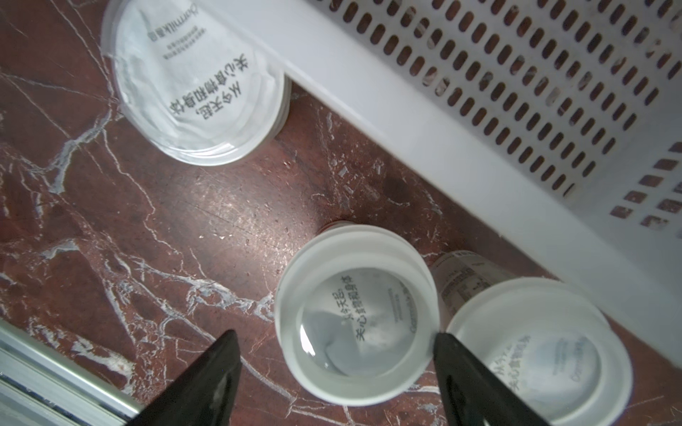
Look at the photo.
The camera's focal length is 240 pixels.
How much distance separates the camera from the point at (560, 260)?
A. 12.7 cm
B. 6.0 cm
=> B
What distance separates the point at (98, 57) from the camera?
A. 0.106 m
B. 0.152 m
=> B
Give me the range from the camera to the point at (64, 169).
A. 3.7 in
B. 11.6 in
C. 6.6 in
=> C
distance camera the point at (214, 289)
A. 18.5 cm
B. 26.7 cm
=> A
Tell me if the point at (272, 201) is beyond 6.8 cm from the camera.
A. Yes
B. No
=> A
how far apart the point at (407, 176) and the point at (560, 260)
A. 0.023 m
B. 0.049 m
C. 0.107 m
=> C
